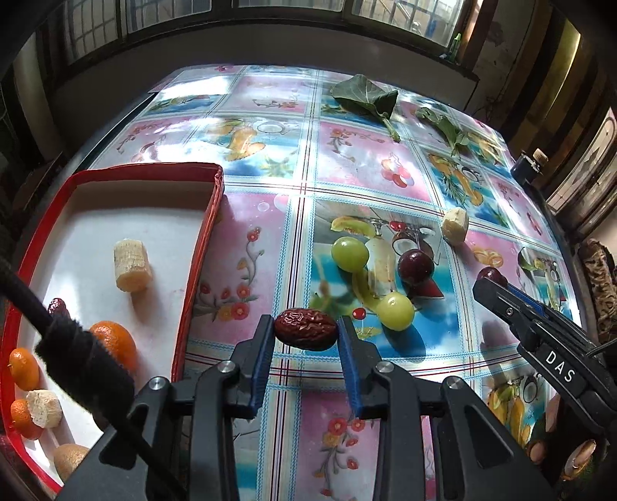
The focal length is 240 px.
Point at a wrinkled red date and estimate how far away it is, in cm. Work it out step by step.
Pixel: (305, 328)
Edge pixels: (306, 308), (306, 350)
Size in pixels = 350 − 308 = 42 px
Physical size ≈ 2.1 cm
Depth = focal length × physical size / size in pixels = 240 × 2.1 / 42 = 12.0 cm
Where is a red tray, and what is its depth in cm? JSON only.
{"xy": [201, 247], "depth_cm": 13.1}
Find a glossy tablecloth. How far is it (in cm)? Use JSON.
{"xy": [247, 239], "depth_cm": 17.3}
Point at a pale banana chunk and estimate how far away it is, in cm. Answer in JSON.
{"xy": [455, 226], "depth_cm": 17.9}
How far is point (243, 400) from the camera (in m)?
0.07
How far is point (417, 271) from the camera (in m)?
0.15
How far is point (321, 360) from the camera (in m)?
0.14
